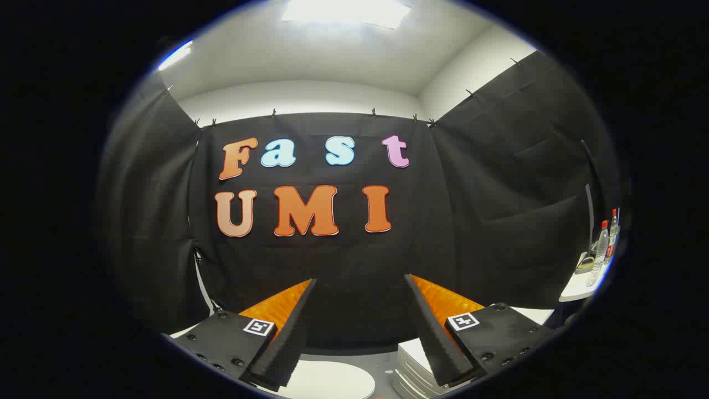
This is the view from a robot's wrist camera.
**Question:** Estimate depth: the point at <348, 168>. Measure in cm. A rough figure will do. Digits only.
**Answer:** 118

**Question:** Estimate depth: the black cloth wall at <498, 183>. Measure in cm. A rough figure will do. Digits only.
**Answer:** 89

**Question:** Estimate depth: the point at <466, 244>. Measure in cm. A rough figure will do. Digits only.
**Answer:** 107

**Question:** Estimate depth: the point at <325, 252>. Measure in cm. A rough figure will do. Digits only.
**Answer:** 103

